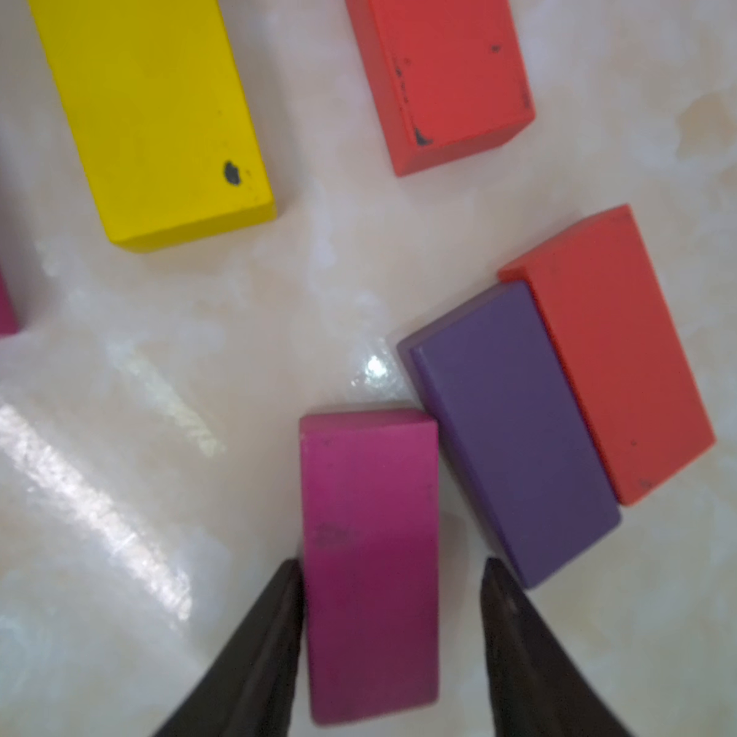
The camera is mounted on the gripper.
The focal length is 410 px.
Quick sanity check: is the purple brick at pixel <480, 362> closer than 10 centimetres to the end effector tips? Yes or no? yes
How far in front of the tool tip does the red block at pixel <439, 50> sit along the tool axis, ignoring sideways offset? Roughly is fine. 4 centimetres along the approach axis.
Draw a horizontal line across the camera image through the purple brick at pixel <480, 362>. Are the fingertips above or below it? The fingertips appear below the purple brick at pixel <480, 362> in the camera image.
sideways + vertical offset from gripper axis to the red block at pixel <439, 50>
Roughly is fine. 1 centimetre right and 10 centimetres up should do it.
